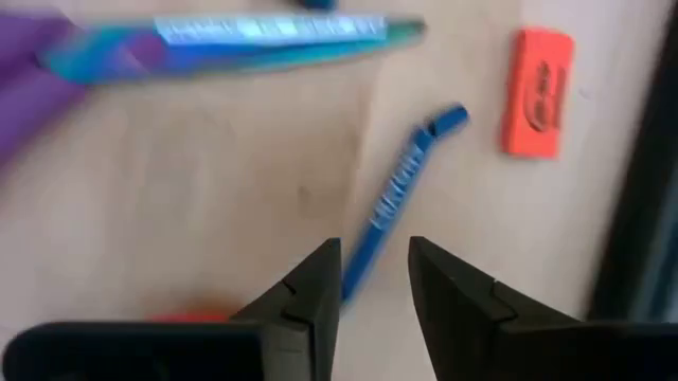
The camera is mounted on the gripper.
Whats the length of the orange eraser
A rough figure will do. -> That's around 5 cm.
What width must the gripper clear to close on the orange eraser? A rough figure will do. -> Close to 2 cm.
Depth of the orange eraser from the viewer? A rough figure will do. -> I'd say 13 cm.
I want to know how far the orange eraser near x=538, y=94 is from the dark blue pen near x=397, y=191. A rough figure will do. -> About 6 cm apart.
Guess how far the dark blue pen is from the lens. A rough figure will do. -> Its depth is about 13 cm.
